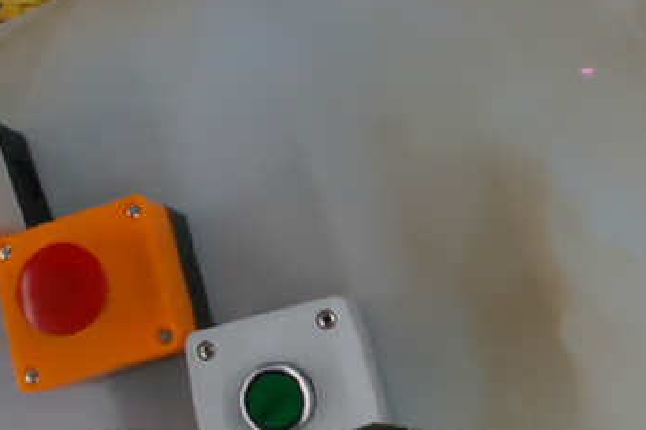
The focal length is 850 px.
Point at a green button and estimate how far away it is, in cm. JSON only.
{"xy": [275, 397], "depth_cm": 33.7}
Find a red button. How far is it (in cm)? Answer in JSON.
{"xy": [61, 278], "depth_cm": 36.4}
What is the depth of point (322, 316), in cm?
34.9
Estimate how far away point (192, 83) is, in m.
0.454
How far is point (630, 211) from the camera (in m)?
0.394
